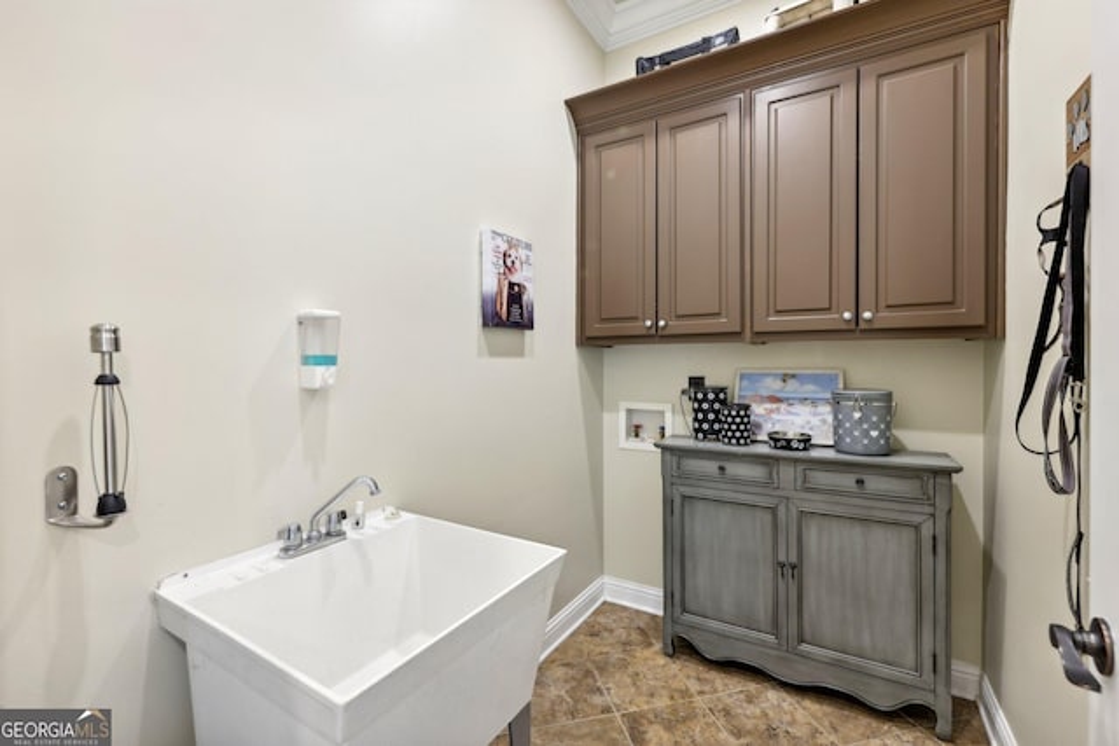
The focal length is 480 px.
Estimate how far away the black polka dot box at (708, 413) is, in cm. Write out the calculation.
Edge pixels: (707, 385), (707, 440)
Physical span ~ 26.8 cm
Apparent span = 440 - 385 = 55 px
Depth = focal length * physical span / apparent span = 480 * 26.8 / 55 = 233.9 cm
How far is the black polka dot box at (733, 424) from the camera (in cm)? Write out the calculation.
Edge pixels: (736, 402), (736, 445)
Physical span ~ 20.3 cm
Apparent span = 445 - 402 = 43 px
Depth = focal length * physical span / apparent span = 480 * 20.3 / 43 = 226.6 cm
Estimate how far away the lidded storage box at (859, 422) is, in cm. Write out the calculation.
Edge pixels: (863, 389), (863, 455)
Physical span ~ 27.1 cm
Apparent span = 455 - 389 = 66 px
Depth = focal length * physical span / apparent span = 480 * 27.1 / 66 = 197.1 cm
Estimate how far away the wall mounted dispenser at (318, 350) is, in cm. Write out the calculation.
Edge pixels: (318, 310), (318, 389)
Physical span ~ 22.5 cm
Apparent span = 389 - 310 = 79 px
Depth = focal length * physical span / apparent span = 480 * 22.5 / 79 = 136.7 cm
